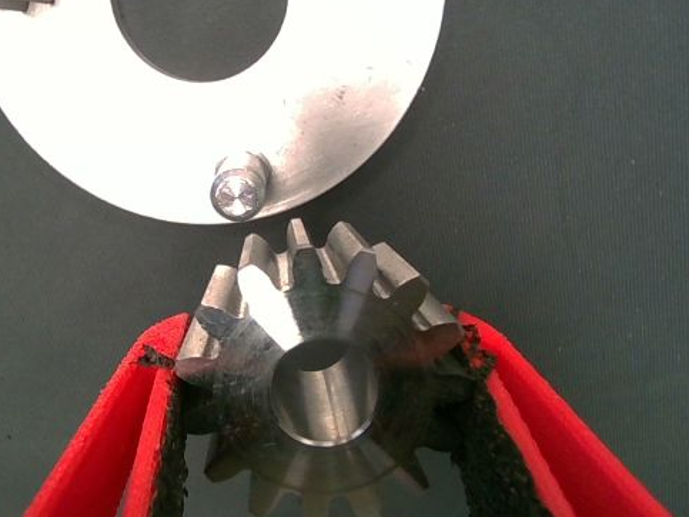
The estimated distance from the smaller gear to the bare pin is 7.3 cm.
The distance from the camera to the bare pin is 14.5 cm.
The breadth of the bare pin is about 1.4 cm.
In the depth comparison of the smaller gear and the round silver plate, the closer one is the smaller gear.
